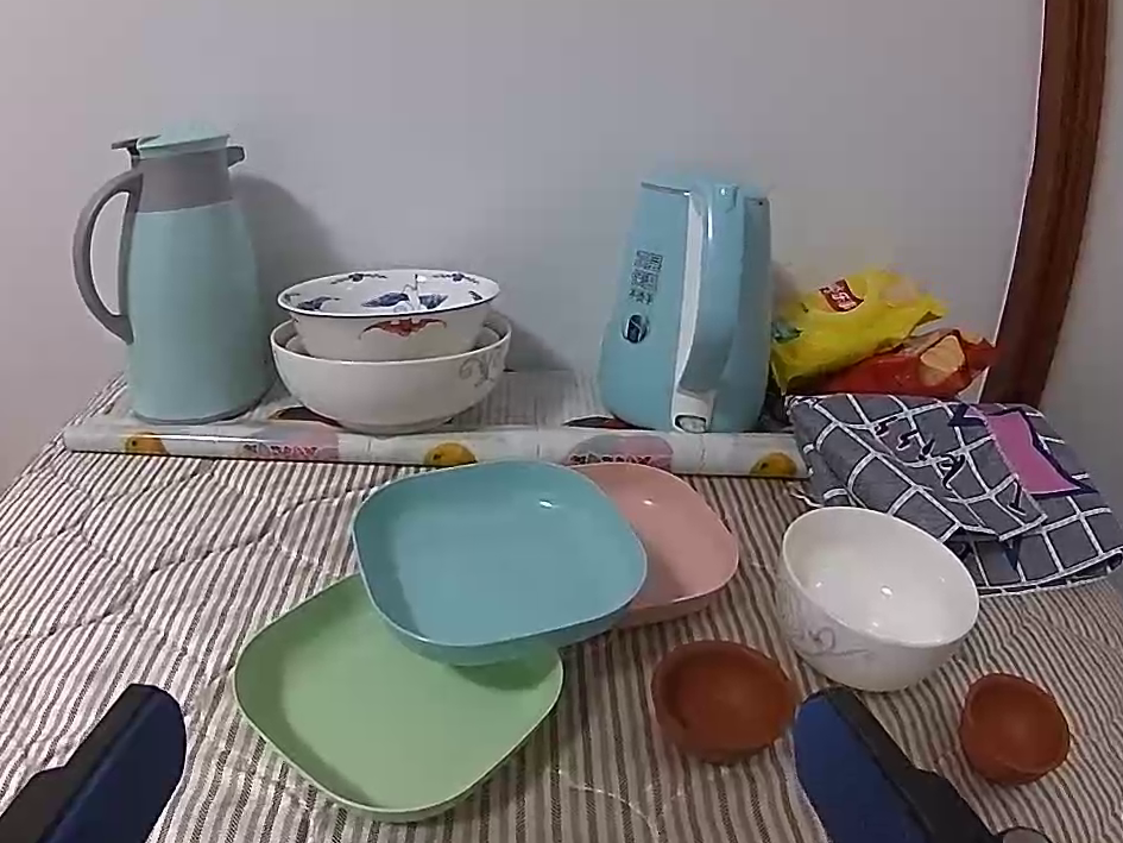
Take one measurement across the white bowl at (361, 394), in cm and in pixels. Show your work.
True size ≈ 16.7 cm
Edge pixels: (281, 378), (501, 373)
Size in the image = sqrt((501 - 281)^2 + (378 - 373)^2) = 220 px
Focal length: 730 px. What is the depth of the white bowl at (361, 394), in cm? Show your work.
Depth = focal length * true size / size in the image = 730 * 16.7 / 220 = 55.4 cm
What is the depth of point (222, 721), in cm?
33.9
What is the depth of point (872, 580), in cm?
40.3
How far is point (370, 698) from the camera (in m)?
0.35
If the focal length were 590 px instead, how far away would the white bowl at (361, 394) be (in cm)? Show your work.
Depth = focal length * true size / size in the image = 590 * 16.7 / 220 = 44.8 cm
